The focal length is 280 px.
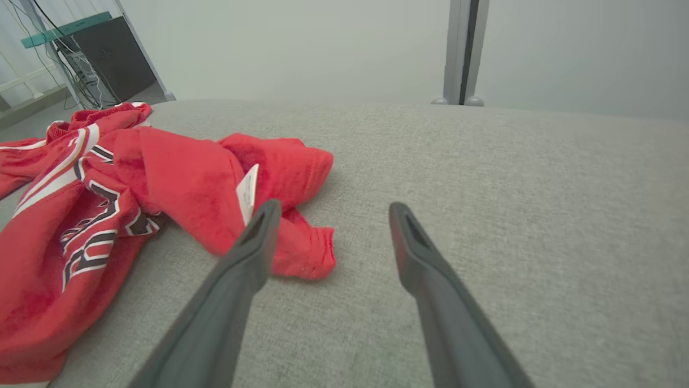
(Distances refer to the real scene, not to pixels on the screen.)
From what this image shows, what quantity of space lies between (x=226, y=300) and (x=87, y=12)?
11.449 ft

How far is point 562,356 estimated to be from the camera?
0.13 metres

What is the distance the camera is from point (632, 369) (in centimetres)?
11.8

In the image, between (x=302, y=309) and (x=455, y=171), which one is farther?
(x=455, y=171)

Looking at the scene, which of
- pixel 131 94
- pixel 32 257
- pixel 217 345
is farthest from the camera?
pixel 131 94

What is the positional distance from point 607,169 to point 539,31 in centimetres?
38.9

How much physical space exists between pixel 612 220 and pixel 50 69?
10.985 feet

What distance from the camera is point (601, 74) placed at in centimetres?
47.0

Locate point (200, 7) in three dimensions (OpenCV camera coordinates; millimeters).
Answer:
(-372, -482, 688)

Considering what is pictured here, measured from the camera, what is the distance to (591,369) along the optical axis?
12.0 centimetres

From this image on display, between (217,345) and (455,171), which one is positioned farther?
(455,171)

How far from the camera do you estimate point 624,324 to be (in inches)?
5.15

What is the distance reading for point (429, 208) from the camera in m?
0.20

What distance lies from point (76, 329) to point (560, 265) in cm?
28.0

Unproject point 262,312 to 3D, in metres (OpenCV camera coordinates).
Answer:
(-0.049, 0.070, 0.161)

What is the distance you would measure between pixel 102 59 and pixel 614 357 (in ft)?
7.61

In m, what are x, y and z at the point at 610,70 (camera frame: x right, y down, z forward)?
(0.454, -0.210, 0.461)

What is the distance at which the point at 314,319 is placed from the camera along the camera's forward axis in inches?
6.05

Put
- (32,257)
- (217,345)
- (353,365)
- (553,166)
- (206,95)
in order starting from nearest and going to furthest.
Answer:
(217,345), (353,365), (32,257), (553,166), (206,95)

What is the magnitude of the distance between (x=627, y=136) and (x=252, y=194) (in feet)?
1.06

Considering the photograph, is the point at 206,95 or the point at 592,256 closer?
the point at 592,256

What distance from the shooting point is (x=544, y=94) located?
0.53 metres

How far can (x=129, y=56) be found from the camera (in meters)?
1.73
